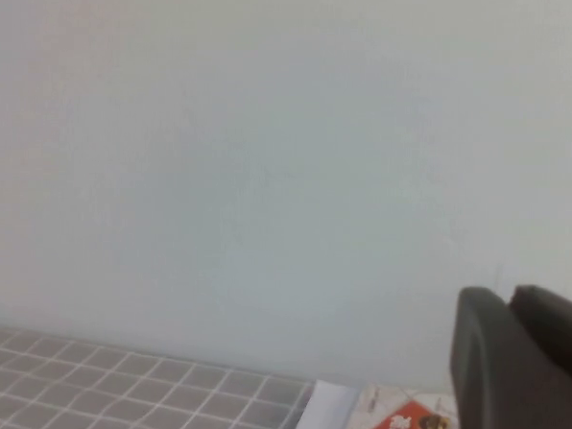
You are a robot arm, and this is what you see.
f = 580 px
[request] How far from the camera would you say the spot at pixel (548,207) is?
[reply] approximately 486 millimetres
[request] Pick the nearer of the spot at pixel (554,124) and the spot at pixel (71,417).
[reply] the spot at pixel (554,124)
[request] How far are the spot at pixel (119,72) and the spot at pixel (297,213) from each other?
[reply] approximately 229 millimetres
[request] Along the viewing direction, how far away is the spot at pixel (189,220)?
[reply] approximately 623 millimetres
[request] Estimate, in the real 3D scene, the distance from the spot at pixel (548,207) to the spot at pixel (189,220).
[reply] approximately 349 millimetres
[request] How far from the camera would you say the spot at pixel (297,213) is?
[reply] approximately 573 millimetres
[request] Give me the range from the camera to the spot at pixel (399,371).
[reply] approximately 593 millimetres
